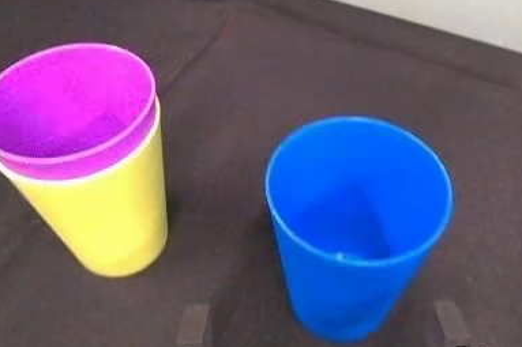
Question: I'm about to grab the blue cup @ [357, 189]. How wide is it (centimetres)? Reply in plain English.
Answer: For the blue cup @ [357, 189], the width is 6.0 cm.

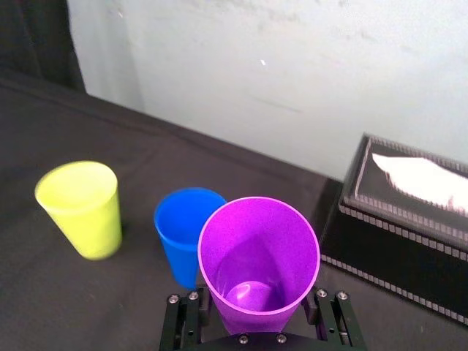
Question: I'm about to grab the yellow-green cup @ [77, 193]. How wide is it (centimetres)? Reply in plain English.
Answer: For the yellow-green cup @ [77, 193], the width is 6.1 cm.

